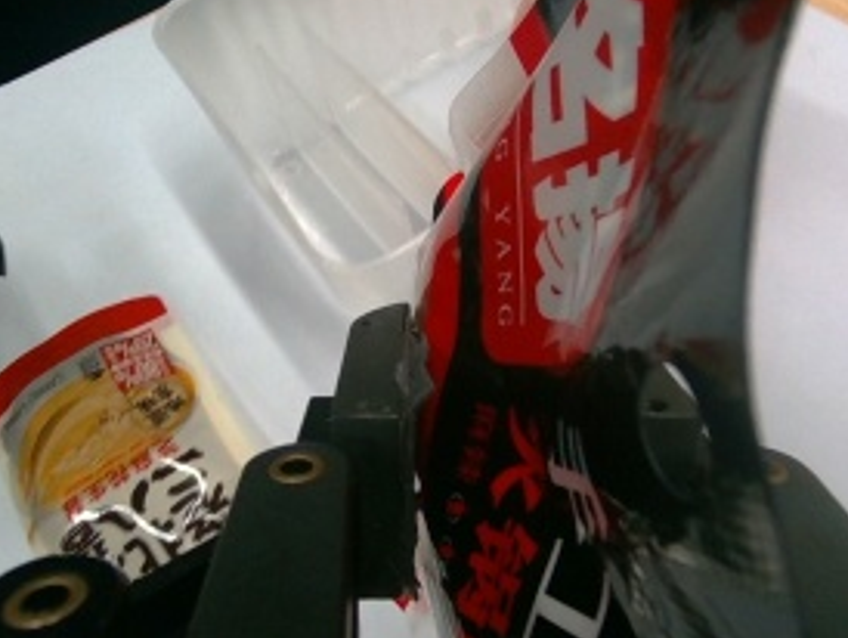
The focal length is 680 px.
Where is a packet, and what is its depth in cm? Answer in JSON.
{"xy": [116, 453], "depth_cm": 25.7}
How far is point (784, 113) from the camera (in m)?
0.322
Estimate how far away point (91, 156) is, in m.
0.378
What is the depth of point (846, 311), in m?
0.264
